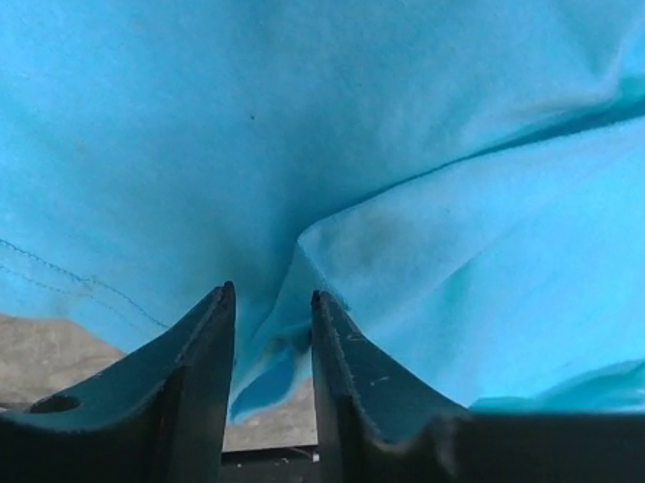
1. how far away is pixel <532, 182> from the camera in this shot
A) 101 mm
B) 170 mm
B
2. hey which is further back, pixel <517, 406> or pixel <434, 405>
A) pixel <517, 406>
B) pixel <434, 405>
A
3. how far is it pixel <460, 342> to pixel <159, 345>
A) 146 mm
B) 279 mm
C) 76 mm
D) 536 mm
A
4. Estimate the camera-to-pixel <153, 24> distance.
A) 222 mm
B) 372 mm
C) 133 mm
C
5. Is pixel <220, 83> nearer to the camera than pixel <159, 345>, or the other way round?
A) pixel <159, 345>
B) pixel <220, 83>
A
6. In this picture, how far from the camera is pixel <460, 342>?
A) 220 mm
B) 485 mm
A
